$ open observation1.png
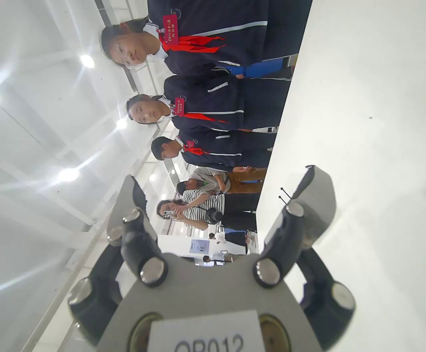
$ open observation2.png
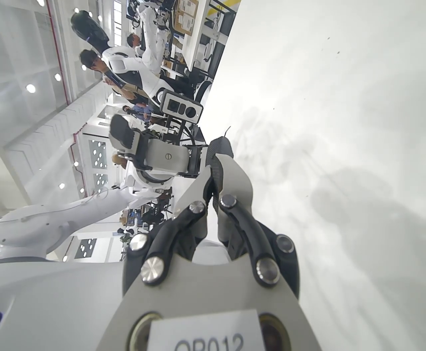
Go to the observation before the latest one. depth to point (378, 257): 17 centimeters
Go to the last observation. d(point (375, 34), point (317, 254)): 21 centimeters
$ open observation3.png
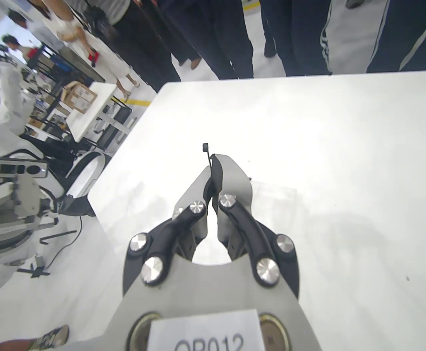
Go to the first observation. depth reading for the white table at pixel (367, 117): 19 centimeters
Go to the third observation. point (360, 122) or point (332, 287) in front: Point (332, 287)
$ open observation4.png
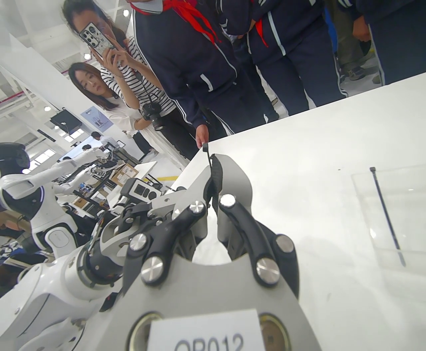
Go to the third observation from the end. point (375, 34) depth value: 13 centimeters
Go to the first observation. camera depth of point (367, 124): 19 centimeters
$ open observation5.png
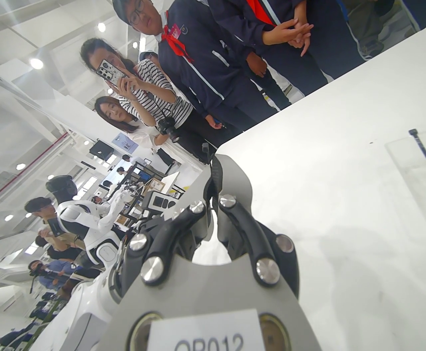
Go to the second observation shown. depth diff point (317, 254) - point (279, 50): -8 centimeters
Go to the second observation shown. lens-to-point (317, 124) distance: 17 centimeters
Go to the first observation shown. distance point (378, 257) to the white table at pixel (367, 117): 17 centimeters
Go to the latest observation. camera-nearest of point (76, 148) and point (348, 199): Point (348, 199)
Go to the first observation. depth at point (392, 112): 16 centimeters
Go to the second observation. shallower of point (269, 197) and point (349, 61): Point (349, 61)
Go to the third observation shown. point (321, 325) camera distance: 18 centimeters
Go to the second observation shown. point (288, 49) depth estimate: 21 centimeters
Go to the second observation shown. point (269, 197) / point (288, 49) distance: 22 centimeters
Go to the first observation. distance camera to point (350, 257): 21 centimeters
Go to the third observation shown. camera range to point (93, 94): 138 centimeters
